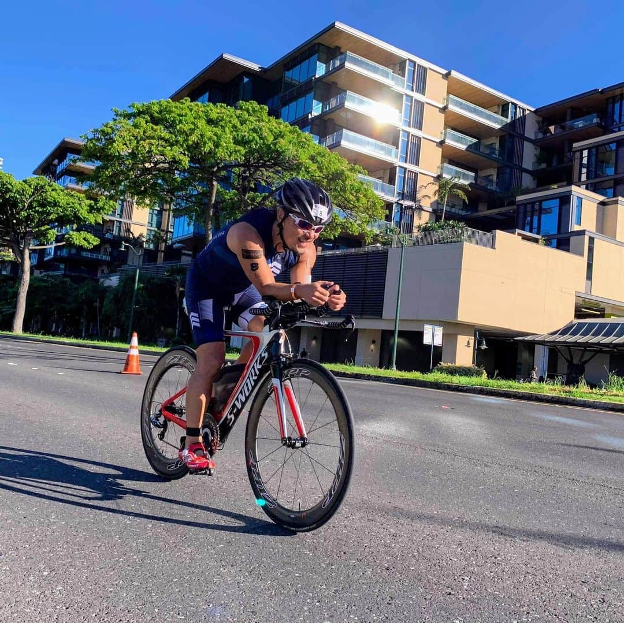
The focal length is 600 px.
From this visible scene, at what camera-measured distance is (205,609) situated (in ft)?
6.50

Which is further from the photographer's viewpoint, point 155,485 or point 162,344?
point 162,344

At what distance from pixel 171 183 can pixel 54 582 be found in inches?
921

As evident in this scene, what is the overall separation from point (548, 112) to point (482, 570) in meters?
62.4

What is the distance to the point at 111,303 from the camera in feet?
148

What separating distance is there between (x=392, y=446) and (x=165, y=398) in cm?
236

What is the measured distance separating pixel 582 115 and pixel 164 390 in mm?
61404

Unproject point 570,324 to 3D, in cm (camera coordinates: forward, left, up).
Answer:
(3294, -1428, -70)

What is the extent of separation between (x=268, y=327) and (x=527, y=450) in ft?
12.4

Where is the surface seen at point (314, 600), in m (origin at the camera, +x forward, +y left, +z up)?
(2.07, -0.01, -1.00)

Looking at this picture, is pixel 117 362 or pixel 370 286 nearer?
pixel 117 362

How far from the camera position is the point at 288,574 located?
2.28 meters

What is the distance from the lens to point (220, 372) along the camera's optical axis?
331cm

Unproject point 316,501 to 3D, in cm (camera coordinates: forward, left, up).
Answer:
(273, -2, -87)

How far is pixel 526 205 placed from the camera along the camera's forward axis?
4669cm

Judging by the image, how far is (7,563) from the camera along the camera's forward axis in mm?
2291

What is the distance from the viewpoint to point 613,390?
15.7 m

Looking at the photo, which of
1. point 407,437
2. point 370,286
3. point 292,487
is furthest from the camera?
point 370,286

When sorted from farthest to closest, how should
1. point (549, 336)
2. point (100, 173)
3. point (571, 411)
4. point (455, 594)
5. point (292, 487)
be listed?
point (549, 336) → point (100, 173) → point (571, 411) → point (292, 487) → point (455, 594)

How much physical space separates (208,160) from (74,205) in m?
14.0

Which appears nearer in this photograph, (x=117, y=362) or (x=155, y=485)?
(x=155, y=485)

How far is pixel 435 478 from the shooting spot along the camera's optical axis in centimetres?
410

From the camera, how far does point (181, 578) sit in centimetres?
221
